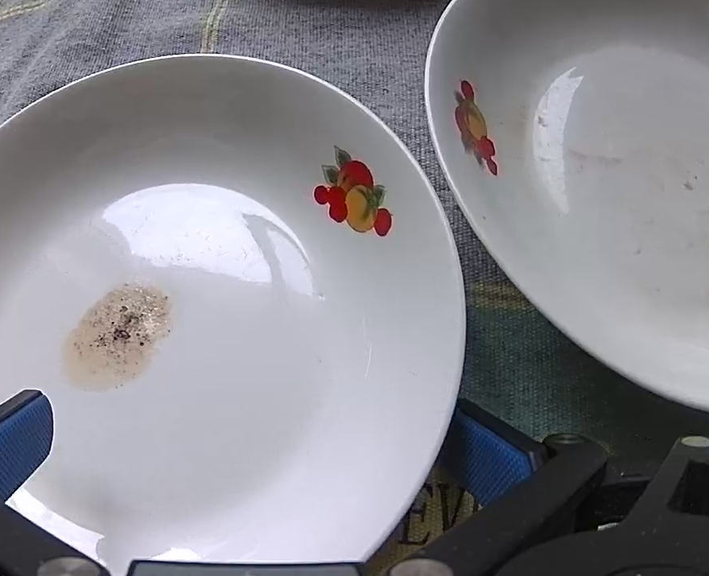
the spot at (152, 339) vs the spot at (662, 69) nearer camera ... The spot at (152, 339).
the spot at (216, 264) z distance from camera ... 18 cm.
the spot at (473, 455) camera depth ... 12 cm.
